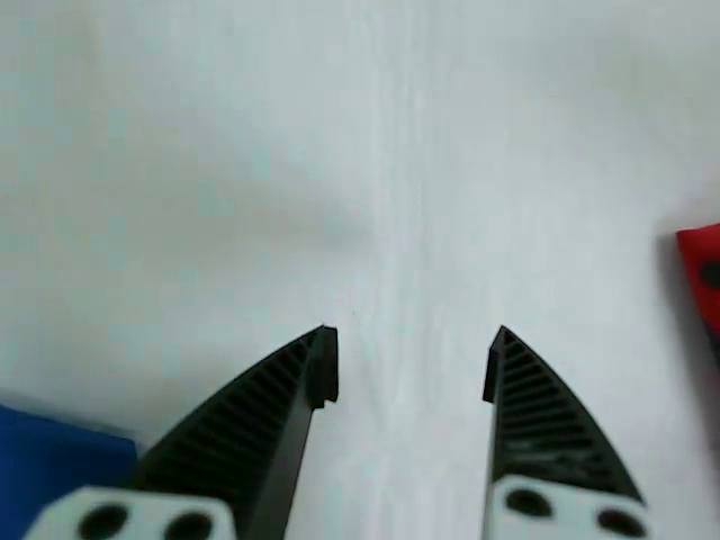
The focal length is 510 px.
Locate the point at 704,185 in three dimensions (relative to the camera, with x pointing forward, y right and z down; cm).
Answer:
(16.2, 10.9, -2.7)

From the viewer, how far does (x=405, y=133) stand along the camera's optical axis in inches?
6.62

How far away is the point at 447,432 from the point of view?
184 mm

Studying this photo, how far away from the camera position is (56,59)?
175mm

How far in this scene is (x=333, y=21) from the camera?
0.165 m

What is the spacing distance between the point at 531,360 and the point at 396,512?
109 millimetres

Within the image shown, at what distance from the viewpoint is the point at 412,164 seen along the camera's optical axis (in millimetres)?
170

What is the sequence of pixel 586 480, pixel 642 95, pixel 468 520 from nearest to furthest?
pixel 586 480, pixel 642 95, pixel 468 520

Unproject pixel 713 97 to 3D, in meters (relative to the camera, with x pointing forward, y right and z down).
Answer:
(0.157, 0.110, -0.054)

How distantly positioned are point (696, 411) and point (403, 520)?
0.110m

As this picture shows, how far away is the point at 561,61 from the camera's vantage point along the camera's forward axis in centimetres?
16.0

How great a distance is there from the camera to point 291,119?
0.171 meters

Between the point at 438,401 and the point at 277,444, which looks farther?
the point at 438,401

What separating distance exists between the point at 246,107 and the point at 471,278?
96 mm

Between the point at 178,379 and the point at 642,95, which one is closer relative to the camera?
the point at 642,95

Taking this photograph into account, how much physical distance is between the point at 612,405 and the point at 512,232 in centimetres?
7.0

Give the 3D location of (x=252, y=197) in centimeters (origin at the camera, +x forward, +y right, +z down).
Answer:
(17.7, -3.7, -2.6)

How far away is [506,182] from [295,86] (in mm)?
77

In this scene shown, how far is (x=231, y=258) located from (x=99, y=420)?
0.084 metres

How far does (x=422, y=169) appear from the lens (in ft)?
0.556

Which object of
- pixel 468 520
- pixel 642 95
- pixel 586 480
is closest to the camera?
pixel 586 480

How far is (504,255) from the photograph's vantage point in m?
0.172

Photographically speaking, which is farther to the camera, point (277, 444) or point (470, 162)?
point (470, 162)
